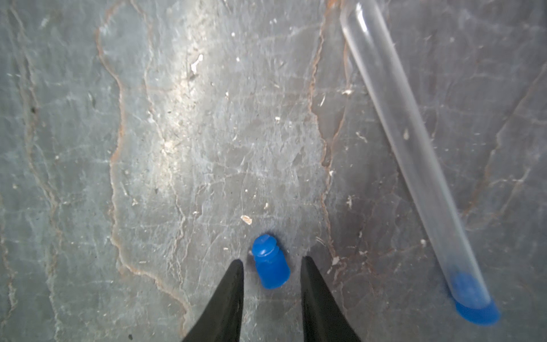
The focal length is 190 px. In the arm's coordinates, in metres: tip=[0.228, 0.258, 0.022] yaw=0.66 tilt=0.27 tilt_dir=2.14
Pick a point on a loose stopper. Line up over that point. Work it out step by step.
Loose stopper: pixel (271, 268)
Spot straight below the gripper: (270, 266)
Offset right in the picture: about 0.002 m
Offset up in the picture: about -0.001 m
Picture right, in the arm's axes = (cos(yaw), sin(yaw)) = (cos(0.66), sin(0.66)) = (0.790, 0.613)
Picture up, in the arm's axes = (-sin(yaw), cos(yaw)) = (-0.613, 0.790)
Move = offset right * picture right + offset up * picture up = 0.002 * (0.790, 0.613) + (-0.001) * (-0.613, 0.790) = (0.002, 0.000) m
New position = tip + move = (0.228, 0.258) + (0.002, 0.000) = (0.230, 0.258) m
Distance to move = sqrt(0.002^2 + 0.000^2) = 0.002 m
Lined up before the move (within 0.02 m)? 0.002 < 0.02, so yes
